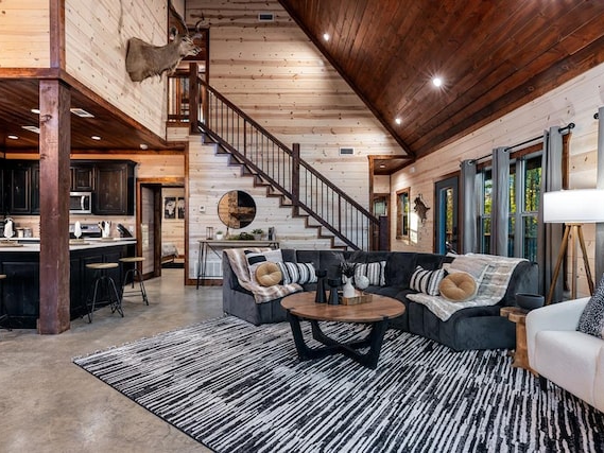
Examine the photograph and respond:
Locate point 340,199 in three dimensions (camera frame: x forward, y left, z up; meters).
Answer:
(7.91, -0.77, 0.54)

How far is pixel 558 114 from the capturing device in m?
3.91

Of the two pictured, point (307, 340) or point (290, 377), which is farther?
point (307, 340)

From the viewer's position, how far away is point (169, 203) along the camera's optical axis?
37.6 feet

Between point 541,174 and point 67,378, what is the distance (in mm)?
4549

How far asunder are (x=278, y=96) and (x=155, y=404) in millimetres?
6879

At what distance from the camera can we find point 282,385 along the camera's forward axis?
279 cm

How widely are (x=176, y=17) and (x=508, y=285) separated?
5824 millimetres

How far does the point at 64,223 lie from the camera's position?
405 centimetres

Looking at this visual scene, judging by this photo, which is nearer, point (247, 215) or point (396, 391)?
point (396, 391)

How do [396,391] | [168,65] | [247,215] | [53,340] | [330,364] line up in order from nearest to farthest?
[396,391] < [330,364] < [53,340] < [168,65] < [247,215]

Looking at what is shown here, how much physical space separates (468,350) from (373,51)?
4791 mm

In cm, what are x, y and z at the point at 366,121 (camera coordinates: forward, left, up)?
(813, -134, 218)

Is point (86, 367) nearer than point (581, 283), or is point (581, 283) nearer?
point (86, 367)

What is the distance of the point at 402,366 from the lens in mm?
3213

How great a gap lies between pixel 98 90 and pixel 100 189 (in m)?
3.35

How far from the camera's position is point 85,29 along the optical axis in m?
4.36

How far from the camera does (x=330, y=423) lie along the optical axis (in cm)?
228

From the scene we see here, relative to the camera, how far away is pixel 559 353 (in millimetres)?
2453

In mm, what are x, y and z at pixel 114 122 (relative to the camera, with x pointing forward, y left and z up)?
(5616, 2728, 1510)

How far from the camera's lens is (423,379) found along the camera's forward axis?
2.95 metres

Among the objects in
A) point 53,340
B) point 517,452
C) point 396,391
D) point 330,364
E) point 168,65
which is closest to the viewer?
point 517,452

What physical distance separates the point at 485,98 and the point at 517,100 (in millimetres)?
549
